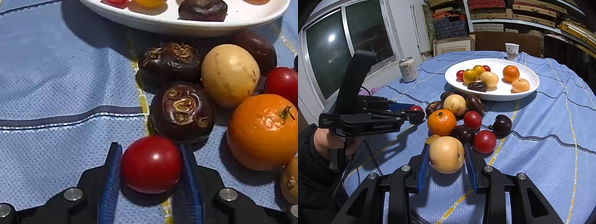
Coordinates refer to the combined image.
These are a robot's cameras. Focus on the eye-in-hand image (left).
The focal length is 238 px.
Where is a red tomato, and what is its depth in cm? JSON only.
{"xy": [151, 164], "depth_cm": 10.6}
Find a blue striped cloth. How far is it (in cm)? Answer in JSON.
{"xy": [18, 69], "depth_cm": 17.9}
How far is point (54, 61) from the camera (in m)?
0.185
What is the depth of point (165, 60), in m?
0.156
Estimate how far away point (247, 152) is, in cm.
11.3
